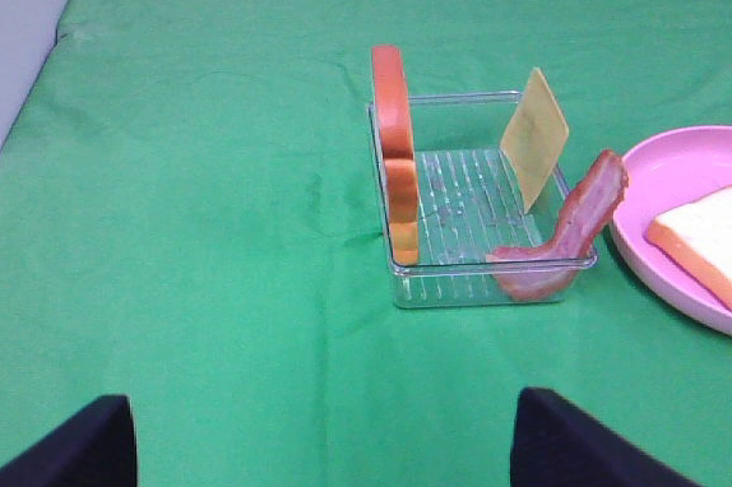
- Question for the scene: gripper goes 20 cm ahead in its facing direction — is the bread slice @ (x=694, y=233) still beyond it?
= yes
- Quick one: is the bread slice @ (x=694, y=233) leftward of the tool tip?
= no
